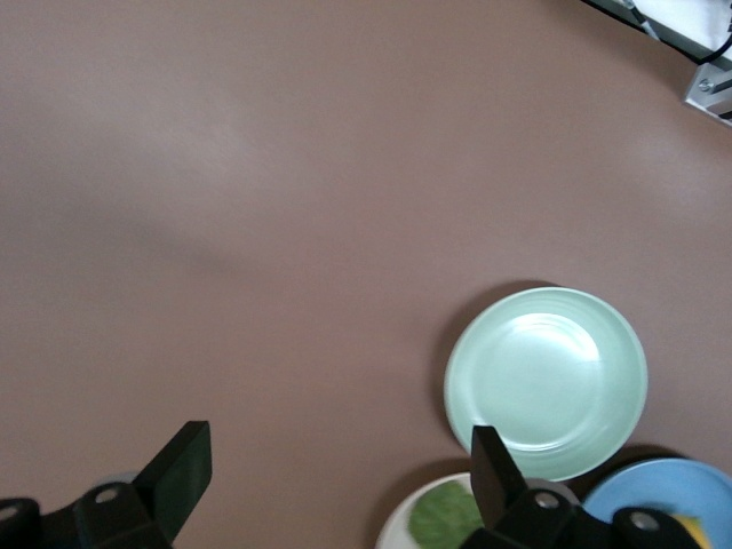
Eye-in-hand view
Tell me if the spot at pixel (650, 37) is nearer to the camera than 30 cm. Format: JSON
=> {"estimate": false}
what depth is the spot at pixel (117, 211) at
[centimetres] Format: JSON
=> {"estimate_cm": 42.7}
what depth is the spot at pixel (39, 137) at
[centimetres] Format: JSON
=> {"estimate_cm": 41.8}
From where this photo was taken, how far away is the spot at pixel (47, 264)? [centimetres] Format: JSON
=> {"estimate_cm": 43.0}
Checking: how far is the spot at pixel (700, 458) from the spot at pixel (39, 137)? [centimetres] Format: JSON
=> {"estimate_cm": 74.6}
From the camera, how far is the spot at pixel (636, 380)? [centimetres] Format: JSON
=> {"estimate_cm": 43.9}
